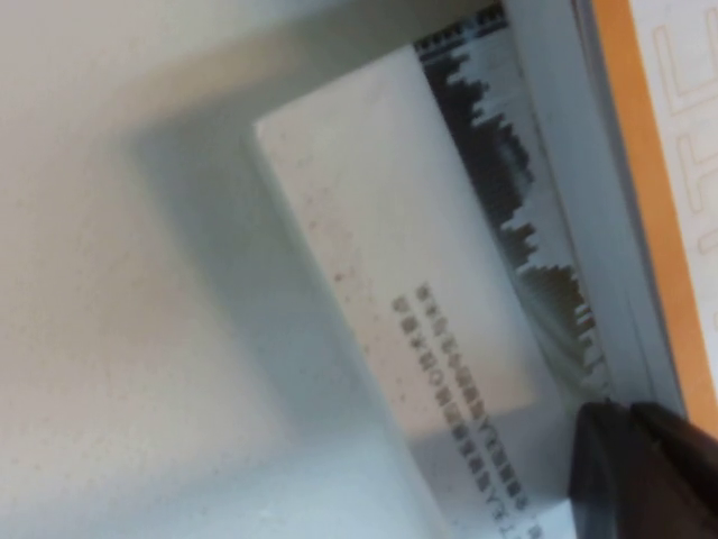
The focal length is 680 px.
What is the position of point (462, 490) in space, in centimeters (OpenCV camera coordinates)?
(1.7, 3.4, 10.9)

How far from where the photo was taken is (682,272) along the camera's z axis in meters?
0.101

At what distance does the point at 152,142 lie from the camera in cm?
10.2

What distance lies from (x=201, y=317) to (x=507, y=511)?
0.195 feet

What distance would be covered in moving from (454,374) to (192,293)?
0.043 m

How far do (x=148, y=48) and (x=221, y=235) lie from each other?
29 millimetres

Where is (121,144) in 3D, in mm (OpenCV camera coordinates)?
(-35, -20, 101)

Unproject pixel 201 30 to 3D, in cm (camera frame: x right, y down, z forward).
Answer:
(-2.3, -3.7, 10.3)

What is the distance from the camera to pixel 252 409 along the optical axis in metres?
0.110

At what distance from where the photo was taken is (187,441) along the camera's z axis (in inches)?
4.25

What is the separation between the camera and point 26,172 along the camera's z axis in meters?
0.098

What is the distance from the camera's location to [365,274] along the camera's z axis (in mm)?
100

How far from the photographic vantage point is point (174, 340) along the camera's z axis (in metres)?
0.106

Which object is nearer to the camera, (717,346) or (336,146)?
(336,146)

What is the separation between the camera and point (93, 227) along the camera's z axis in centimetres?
10.1

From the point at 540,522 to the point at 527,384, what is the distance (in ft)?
0.080

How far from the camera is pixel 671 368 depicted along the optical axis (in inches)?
4.06

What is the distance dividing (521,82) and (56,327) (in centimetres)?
7.9
